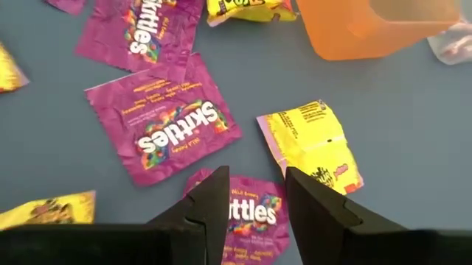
Prompt: If the yellow candy packet at pixel 302,129 were nudged slightly to the left from the camera's view, would the yellow candy packet at pixel 302,129 and the magenta packet at pixel 166,118 end up closer together or further apart?
Response: closer together

Prompt: If the gripper's lateral error is its position minus the yellow candy packet at pixel 302,129's, with rightward positive in the camera view, is that error negative or positive?
Response: negative

